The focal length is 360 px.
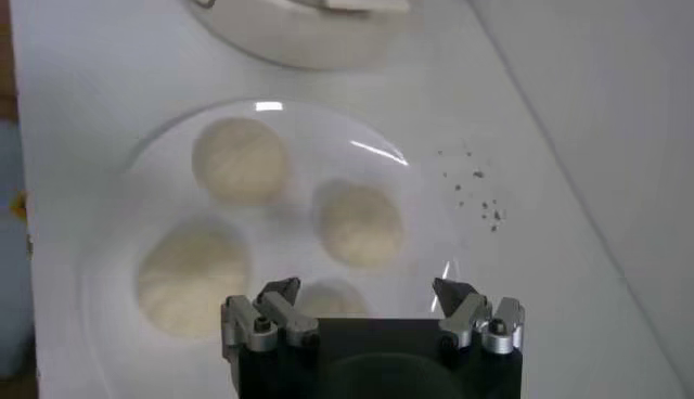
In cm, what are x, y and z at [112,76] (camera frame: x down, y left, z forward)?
(-12.1, 23.2, 34.1)

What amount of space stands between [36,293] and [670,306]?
2.056 ft

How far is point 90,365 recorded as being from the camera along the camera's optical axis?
0.838ft

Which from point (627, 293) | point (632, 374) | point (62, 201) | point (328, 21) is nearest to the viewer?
point (62, 201)

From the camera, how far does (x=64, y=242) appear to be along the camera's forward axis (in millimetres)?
279

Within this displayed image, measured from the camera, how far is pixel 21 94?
310 millimetres

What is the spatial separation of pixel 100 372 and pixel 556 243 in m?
0.472

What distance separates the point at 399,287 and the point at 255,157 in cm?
18.9

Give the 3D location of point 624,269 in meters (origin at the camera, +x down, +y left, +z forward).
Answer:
(0.086, -0.345, 0.444)

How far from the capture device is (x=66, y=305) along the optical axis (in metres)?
0.264

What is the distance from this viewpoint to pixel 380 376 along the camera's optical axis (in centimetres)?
12.6

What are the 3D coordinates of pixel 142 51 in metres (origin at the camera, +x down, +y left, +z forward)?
(-0.153, 0.214, 0.361)

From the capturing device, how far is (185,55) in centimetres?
37.4

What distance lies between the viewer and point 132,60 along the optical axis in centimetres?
35.4

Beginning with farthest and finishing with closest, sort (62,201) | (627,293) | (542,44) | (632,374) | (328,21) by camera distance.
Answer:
(542,44), (627,293), (632,374), (328,21), (62,201)

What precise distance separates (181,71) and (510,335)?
378 millimetres

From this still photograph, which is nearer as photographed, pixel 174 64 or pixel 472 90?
pixel 174 64

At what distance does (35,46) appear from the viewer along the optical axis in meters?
0.330

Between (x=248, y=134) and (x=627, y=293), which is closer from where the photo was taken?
(x=248, y=134)

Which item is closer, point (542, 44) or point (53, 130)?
point (53, 130)

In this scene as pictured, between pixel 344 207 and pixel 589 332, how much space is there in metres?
0.317

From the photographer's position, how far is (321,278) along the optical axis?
1.078ft

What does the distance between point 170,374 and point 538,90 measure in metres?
0.559
